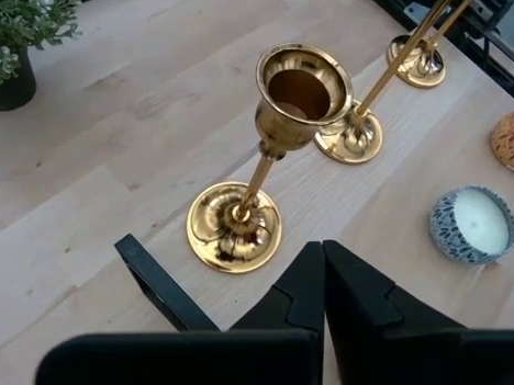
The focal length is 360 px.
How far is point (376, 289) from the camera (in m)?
0.073
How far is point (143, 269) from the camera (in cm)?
20.6
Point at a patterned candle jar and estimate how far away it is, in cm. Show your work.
Location: (473, 224)
Opposite edges: (473, 185), (473, 263)
Span in the image = 263 - 185 = 78 px
Real span ~ 6.3 cm
Distance from the camera = focal length * real span / span in the image = 360 * 6.3 / 78 = 29.1 cm
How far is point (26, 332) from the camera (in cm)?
32.1
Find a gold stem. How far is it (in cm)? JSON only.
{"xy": [381, 83], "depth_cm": 25.8}
